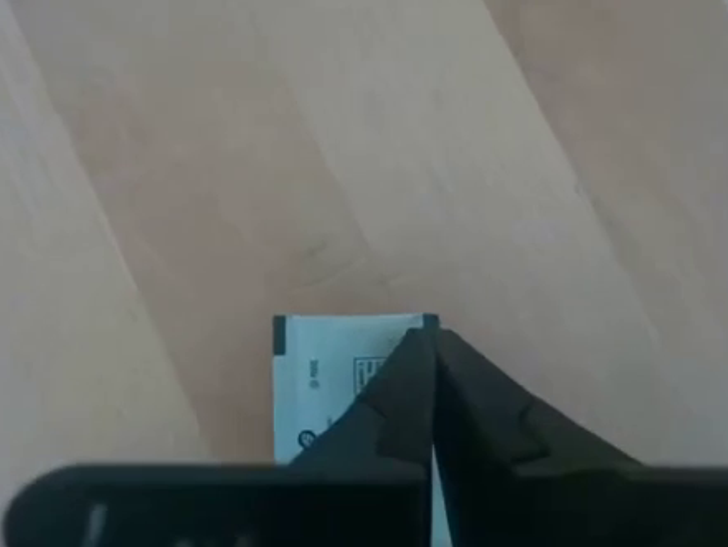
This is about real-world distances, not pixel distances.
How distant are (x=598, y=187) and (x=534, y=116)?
1.9cm

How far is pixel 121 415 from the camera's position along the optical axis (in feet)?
0.336

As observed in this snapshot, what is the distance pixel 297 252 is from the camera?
0.346 feet

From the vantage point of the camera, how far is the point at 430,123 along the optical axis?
108 mm

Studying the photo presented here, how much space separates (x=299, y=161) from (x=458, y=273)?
0.039 metres

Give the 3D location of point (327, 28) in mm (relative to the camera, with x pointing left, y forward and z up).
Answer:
(8, 112, 51)

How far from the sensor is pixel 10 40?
0.110 metres

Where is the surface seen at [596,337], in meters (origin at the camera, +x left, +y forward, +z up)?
(-0.045, 0.101, -0.013)

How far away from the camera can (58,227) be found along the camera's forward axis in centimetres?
10.7

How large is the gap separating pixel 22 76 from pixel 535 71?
4.14 inches

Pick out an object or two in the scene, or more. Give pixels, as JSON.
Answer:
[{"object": "tenth packet", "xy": [332, 379]}]

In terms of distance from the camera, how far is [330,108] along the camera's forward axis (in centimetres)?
11.0

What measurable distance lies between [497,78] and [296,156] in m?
0.044

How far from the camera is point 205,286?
10.5 centimetres

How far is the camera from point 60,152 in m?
0.109
